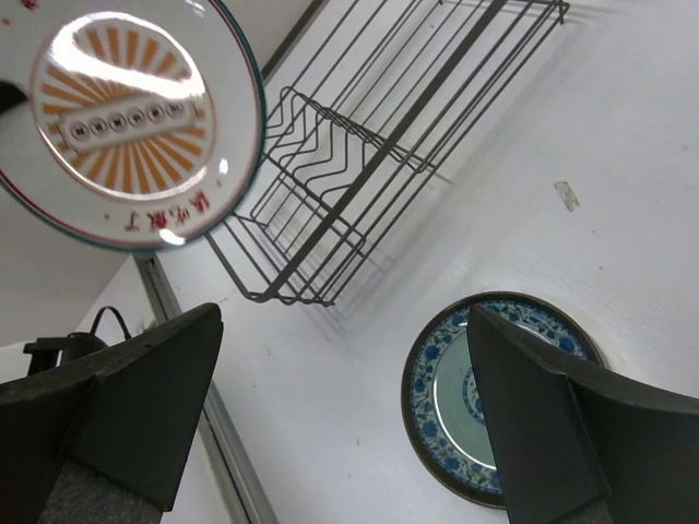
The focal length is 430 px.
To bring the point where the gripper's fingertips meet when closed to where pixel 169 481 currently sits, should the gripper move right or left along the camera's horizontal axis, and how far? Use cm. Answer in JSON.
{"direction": "left", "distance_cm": 4.3}

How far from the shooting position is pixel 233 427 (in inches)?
18.33

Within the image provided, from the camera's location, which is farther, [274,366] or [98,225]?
[274,366]

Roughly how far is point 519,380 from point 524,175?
1.020 ft

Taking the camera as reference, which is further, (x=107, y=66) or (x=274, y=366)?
(x=274, y=366)

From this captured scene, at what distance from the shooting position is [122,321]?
67.2cm

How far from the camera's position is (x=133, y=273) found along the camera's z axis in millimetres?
732

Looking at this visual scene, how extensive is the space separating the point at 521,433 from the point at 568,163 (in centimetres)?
31.4

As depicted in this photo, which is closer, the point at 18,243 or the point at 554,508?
the point at 554,508

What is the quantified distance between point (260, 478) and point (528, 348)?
0.397 metres

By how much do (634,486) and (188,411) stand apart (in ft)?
0.352

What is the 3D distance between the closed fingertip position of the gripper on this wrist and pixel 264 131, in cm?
19.0

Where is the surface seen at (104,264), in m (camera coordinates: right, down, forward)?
(-0.447, 0.010, 0.746)

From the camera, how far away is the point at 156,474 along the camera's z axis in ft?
0.338

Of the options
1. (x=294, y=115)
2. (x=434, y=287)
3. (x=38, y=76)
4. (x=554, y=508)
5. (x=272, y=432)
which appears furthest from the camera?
(x=294, y=115)

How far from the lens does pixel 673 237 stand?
28.9 cm

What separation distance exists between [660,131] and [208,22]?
0.333 meters

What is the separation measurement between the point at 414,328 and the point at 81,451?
1.057ft

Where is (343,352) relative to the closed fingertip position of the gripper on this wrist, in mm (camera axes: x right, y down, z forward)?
(-9, 71, 268)

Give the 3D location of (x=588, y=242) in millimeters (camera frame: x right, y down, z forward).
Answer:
(173, -12, 321)

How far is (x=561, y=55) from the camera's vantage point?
1.305ft

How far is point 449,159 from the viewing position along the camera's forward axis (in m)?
0.430

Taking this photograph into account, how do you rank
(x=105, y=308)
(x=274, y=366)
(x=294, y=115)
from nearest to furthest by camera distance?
(x=274, y=366)
(x=294, y=115)
(x=105, y=308)

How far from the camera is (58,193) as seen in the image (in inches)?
11.65

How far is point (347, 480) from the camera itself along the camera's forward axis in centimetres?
36.2

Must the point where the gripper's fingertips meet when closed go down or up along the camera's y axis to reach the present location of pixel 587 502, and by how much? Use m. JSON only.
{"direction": "down", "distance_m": 0.023}

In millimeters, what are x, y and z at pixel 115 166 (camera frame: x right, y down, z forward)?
(-173, -66, 301)
